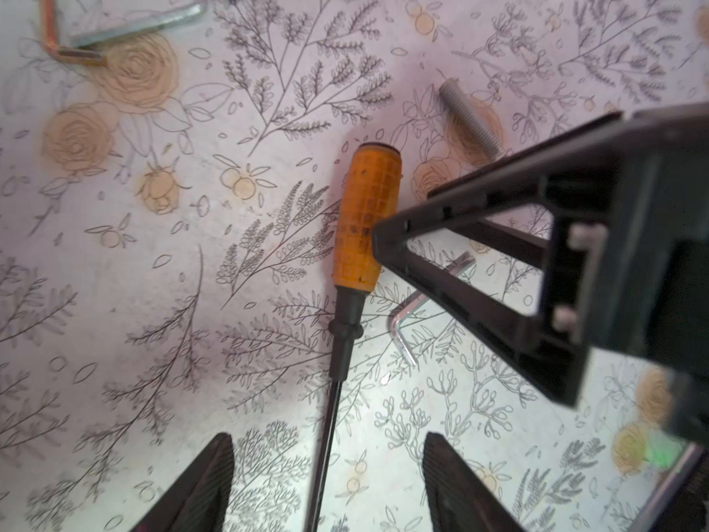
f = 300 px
Query: I'm trying to tell which is farther from the camera, the hex key at (397, 322) or the screwdriver at (366, 216).
Result: the hex key
Query: depth from camera for the spot at (201, 274)
Round it. Don't use digits.
Result: fourteen centimetres
Query: Which one's nearer, the spot at (548, 397) or the spot at (283, 68)?
Result: the spot at (548, 397)
Query: Determine whether the spot at (386, 504) is positioned farther from the camera than the spot at (453, 48). (yes/no)
Result: no
Query: From the camera, how far is the spot at (547, 493)? Round it. Don't use digits.
Result: eighteen centimetres
Query: What's the distance to the spot at (71, 228) from the camera position? Round it. Don't use digits.
Result: twelve centimetres
Query: How far is the screwdriver at (366, 216) to the hex key at (397, 322)? Round it. Don't use digits.
Result: six centimetres
